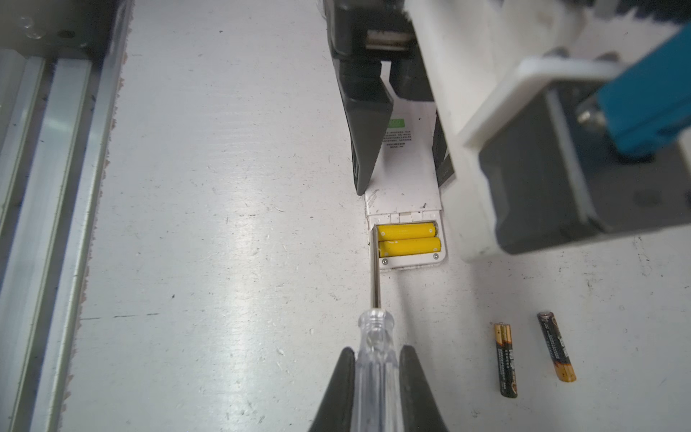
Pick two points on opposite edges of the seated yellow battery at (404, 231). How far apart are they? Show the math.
Physical span ≈ 4.1 cm
Opposite edges: (378, 233), (435, 229)
Apparent span = √((435 − 378)² + (233 − 229)²) = 57 px
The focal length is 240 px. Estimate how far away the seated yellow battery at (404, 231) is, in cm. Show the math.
Distance from the camera = focal length × physical span ÷ apparent span = 240 × 4.1 ÷ 57 = 17.3 cm
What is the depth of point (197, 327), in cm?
15.3
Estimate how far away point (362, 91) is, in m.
0.110
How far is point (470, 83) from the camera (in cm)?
7.2
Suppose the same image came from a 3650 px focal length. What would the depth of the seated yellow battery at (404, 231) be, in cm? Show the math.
Distance from the camera = focal length × physical span ÷ apparent span = 3650 × 4.1 ÷ 57 = 262.5 cm
